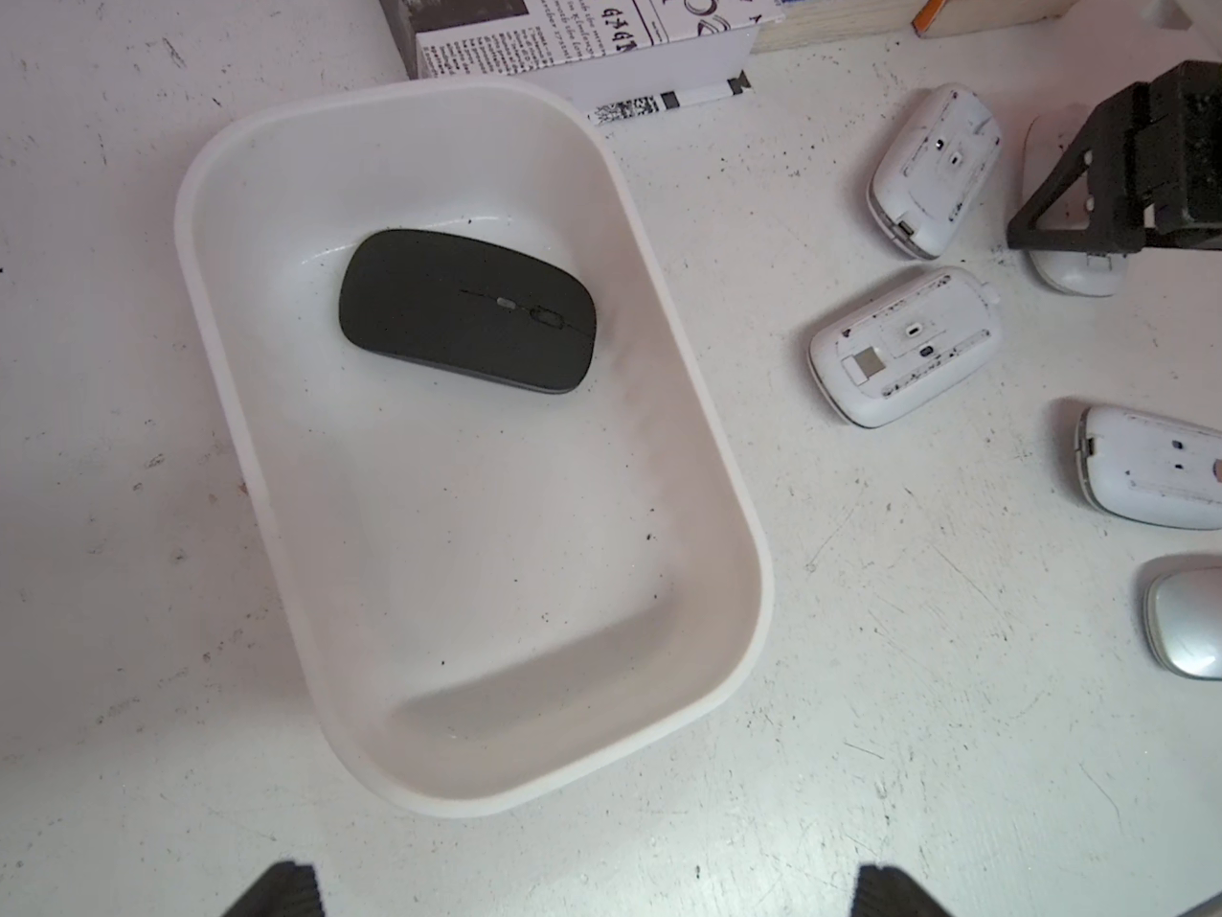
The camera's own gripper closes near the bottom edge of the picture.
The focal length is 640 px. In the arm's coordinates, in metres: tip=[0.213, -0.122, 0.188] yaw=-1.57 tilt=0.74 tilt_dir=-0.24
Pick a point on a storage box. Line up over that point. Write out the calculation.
Storage box: at (740, 535)
Where the gripper would land: (531, 803)
Gap right in the image ≈ 0.079 m
Gap up in the image ≈ 0.089 m
Image right, in the arm's axes = (cos(yaw), sin(yaw)) = (cos(-1.57), sin(-1.57)) = (0.001, -1.000)
Image up, in the arm's axes = (-sin(yaw), cos(yaw)) = (1.000, 0.001)
Move = gap right × image right + gap up × image up = 0.079 × (0.001, -1.000) + 0.089 × (1.000, 0.001) = (0.089, -0.079) m
New position = tip + move = (0.213, -0.122) + (0.089, -0.079) = (0.302, -0.201) m
Length of the move = √(0.089² + (-0.079)²) = 0.119 m
Already lined up (within 0.02 m)? 0.119 ≥ 0.02, so no
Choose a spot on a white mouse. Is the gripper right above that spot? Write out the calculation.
White mouse: at (1074, 271)
Where the gripper would land: (531, 803)
Gap right in the image ≈ 0.310 m
Gap up in the image ≈ 0.258 m
Image right, in the arm's axes = (cos(yaw), sin(yaw)) = (cos(-1.57), sin(-1.57)) = (0.001, -1.000)
Image up, in the arm's axes = (-sin(yaw), cos(yaw)) = (1.000, 0.001)
Move = gap right × image right + gap up × image up = 0.310 × (0.001, -1.000) + 0.258 × (1.000, 0.001) = (0.258, -0.310) m
New position = tip + move = (0.213, -0.122) + (0.258, -0.310) = (0.471, -0.432) m
Length of the move = √(0.258² + (-0.310)²) = 0.403 m
Lined up (within 0.02 m)? 0.403 ≥ 0.02, so no
